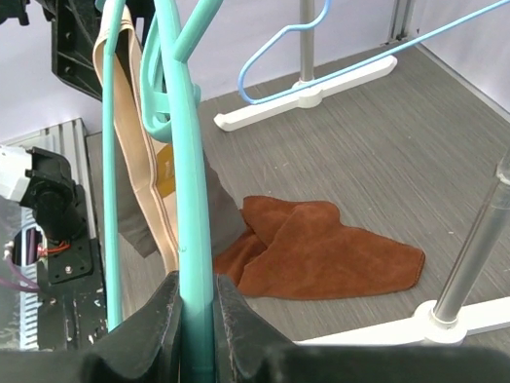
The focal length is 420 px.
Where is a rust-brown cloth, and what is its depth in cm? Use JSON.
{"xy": [301, 258], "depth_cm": 54.7}
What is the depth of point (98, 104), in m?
0.89
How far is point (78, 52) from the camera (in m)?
0.37
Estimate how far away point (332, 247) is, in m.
0.57
